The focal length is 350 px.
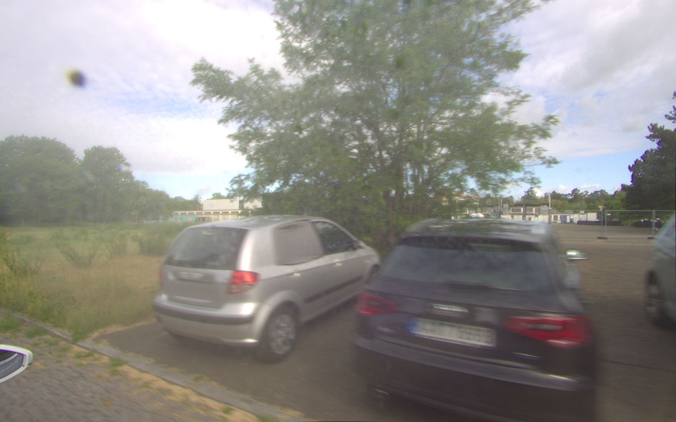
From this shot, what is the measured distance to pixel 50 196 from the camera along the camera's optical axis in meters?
52.1

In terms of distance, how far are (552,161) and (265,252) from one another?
12.4 m

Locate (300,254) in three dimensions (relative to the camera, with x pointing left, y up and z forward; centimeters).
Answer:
(45, -42, 413)

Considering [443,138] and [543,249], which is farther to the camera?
[443,138]

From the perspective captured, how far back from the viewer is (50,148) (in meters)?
67.2

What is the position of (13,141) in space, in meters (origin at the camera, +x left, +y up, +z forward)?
(64.13, 14.33, 68.18)

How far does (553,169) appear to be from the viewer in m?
12.7

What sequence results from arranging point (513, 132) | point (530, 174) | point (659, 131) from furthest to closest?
point (659, 131) > point (530, 174) > point (513, 132)

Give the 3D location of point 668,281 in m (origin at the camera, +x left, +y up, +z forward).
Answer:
(-3.88, -0.72, 4.07)

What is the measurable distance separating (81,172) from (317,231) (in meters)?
56.0

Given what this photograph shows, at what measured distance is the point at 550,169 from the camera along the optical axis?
41.8 ft

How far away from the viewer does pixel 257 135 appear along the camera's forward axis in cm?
687

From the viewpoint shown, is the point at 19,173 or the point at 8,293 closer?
the point at 8,293

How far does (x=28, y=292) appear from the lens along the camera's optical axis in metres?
6.40

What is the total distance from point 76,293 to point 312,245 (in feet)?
15.9

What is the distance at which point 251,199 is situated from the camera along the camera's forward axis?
908 cm

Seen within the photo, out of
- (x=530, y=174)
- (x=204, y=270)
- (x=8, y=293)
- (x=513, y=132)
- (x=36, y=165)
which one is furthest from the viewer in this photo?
(x=36, y=165)

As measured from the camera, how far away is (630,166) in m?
59.6

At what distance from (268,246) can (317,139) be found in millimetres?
4688

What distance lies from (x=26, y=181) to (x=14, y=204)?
13.1 feet

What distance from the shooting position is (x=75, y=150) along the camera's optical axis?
243ft

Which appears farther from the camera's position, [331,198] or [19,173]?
[19,173]

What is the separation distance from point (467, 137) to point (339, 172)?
13.4 feet
